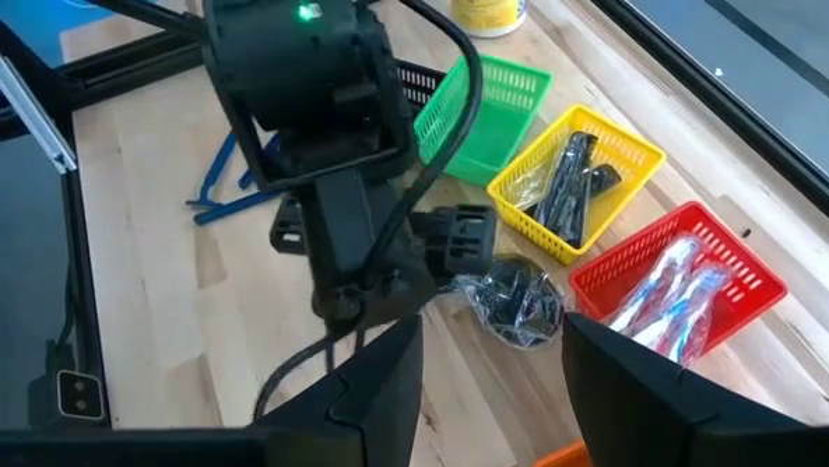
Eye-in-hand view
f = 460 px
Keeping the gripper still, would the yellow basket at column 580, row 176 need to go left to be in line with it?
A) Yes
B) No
A)
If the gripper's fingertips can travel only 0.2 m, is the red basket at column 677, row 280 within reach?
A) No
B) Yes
A)
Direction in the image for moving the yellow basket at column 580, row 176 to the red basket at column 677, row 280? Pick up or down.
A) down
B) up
A)
